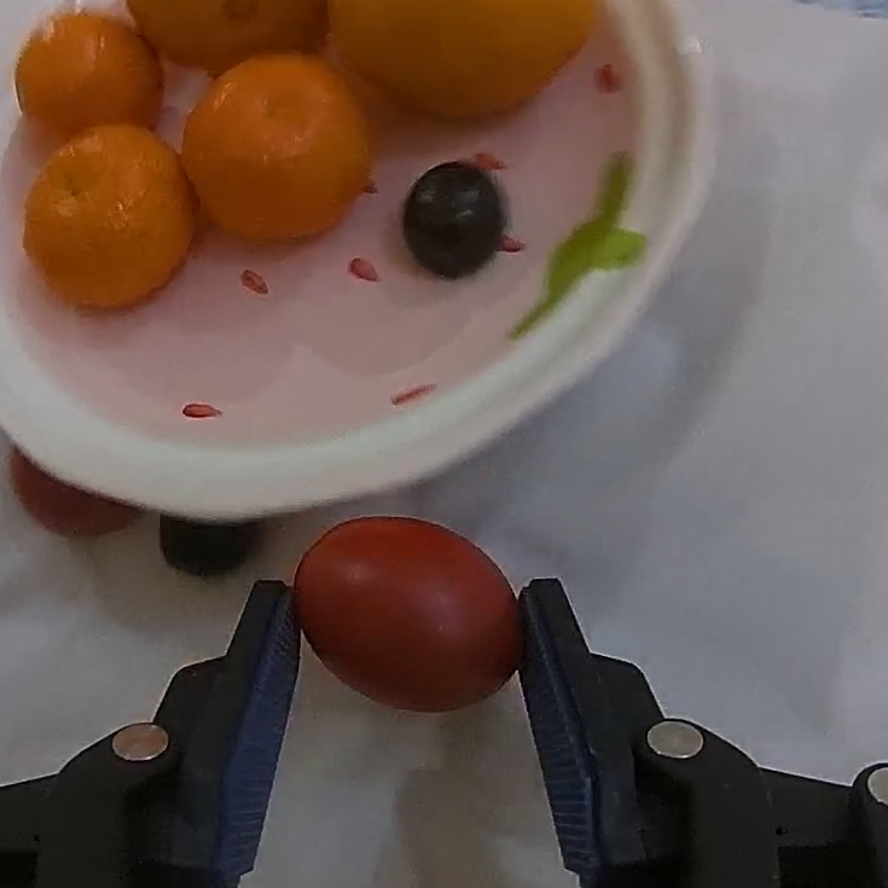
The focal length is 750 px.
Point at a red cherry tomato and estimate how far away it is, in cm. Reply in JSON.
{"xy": [407, 610], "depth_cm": 10.8}
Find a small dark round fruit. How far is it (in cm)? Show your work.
Position in the image: (453, 212)
Opposite edges: (454, 162), (454, 278)
Size in the image = 278 - 162 = 116 px
Physical size: about 2.6 cm
Depth = focal length * physical size / size in the image = 750 * 2.6 / 116 = 16.8 cm
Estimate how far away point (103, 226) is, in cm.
15.4
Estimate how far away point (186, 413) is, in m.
0.16
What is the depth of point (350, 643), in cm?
11.0
